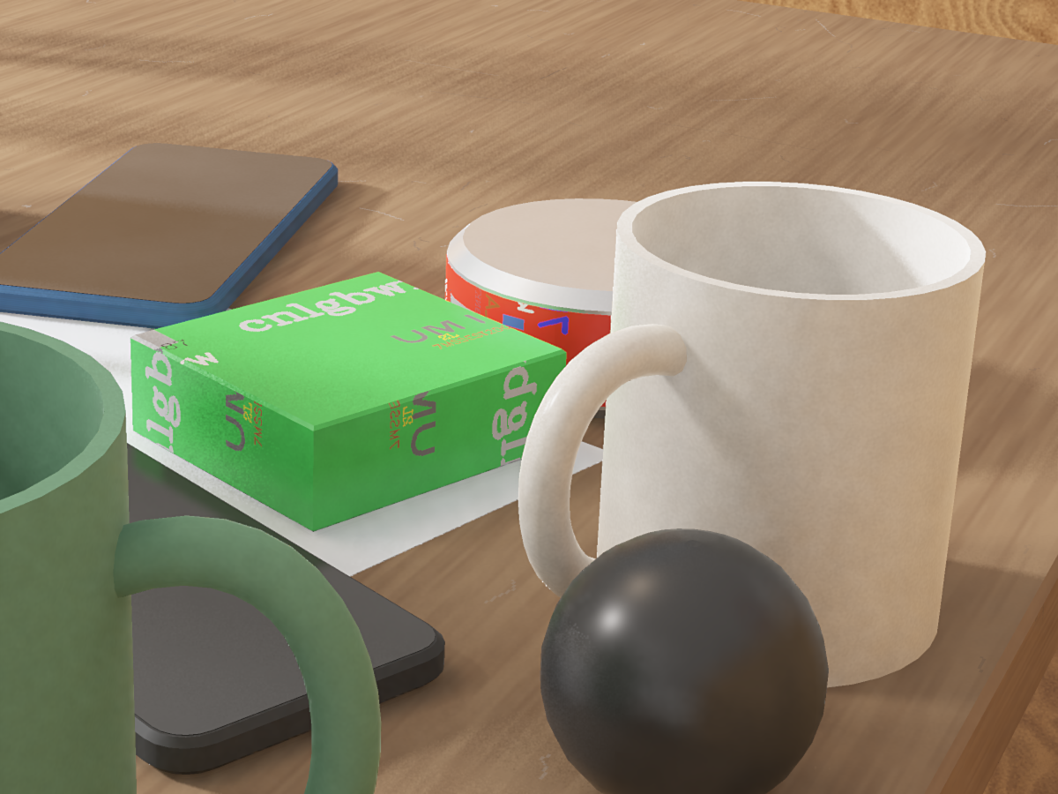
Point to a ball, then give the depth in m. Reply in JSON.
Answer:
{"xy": [683, 668], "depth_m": 0.380}

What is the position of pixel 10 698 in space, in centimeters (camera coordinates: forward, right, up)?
(29.2, -6.8, -3.9)

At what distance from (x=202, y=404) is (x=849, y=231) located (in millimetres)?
158

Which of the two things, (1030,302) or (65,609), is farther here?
(1030,302)

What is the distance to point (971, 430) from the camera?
22.93 inches

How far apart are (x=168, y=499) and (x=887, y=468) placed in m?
0.165

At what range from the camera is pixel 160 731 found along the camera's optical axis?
413 millimetres

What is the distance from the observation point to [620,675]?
38.2 cm

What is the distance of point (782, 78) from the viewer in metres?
0.915

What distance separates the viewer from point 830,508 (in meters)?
0.439

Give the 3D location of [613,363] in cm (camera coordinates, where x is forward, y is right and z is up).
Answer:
(42.2, 1.6, 0.6)

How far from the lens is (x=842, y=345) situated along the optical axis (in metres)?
0.425

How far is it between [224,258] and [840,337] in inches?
10.84

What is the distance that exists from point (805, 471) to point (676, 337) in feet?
0.119

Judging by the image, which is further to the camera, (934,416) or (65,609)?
(934,416)

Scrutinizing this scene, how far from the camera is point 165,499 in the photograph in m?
0.503

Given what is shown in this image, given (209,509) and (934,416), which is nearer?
(934,416)

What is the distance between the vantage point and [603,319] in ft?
1.850

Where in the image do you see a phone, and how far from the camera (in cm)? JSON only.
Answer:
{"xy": [162, 235], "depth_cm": 67.2}
